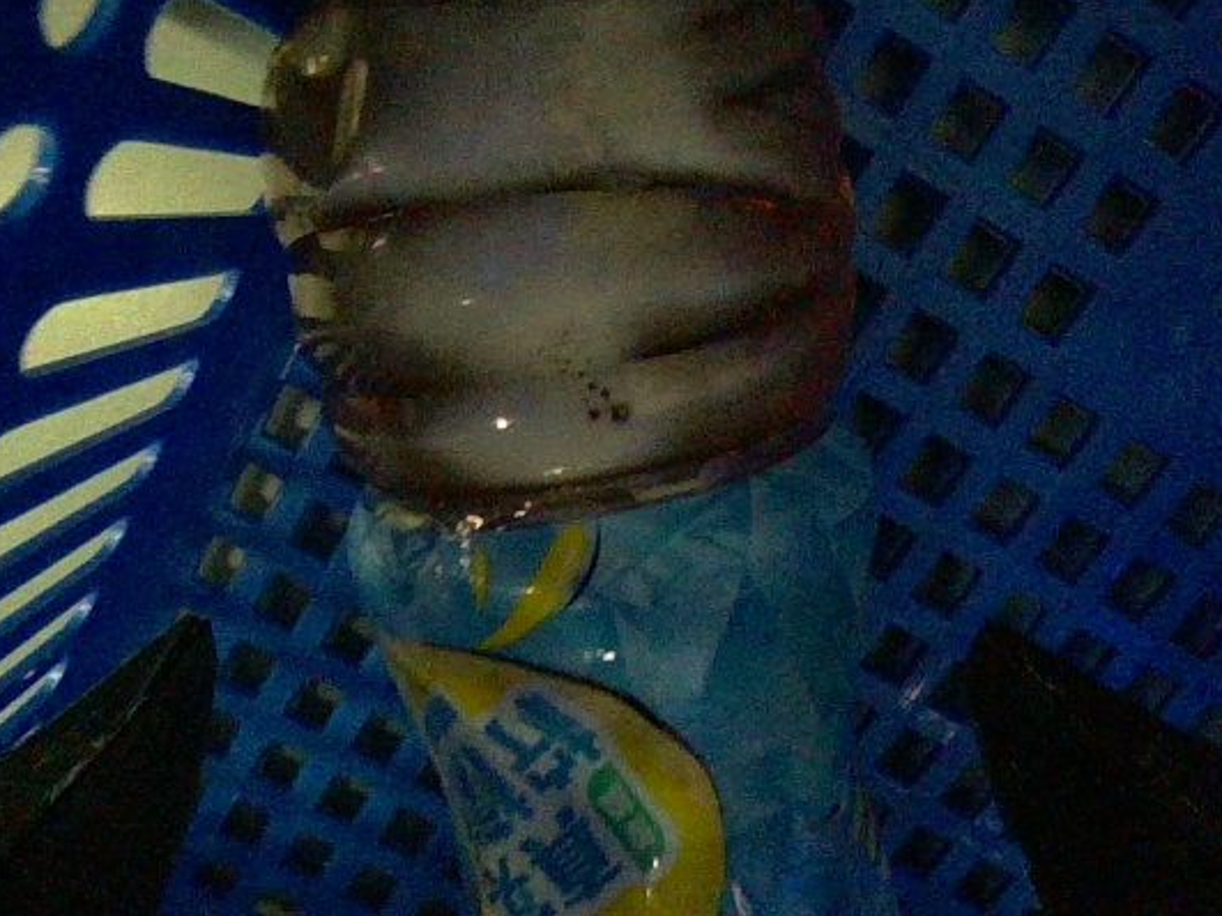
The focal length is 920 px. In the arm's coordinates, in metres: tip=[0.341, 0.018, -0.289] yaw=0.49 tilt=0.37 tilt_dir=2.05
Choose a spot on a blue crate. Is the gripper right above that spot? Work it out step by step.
Blue crate: at (1036, 63)
Where the gripper would land: (578, 653)
Offset right in the picture ≈ 0.067 m
Offset up in the picture ≈ 0.073 m
Picture right, in the arm's axes = (cos(yaw), sin(yaw)) = (cos(0.49), sin(0.49)) = (0.882, 0.471)
Picture up, in the arm's axes = (-sin(yaw), cos(yaw)) = (-0.471, 0.882)
Move = offset right × picture right + offset up × picture up = 0.067 × (0.882, 0.471) + 0.073 × (-0.471, 0.882) = (0.025, 0.096) m
Goal = tip + move = (0.341, 0.018) + (0.025, 0.096) = (0.366, 0.114) m
Length of the move = √(0.025² + 0.096²) = 0.099 m
Lined up (within 0.02 m)? 0.099 ≥ 0.02, so no
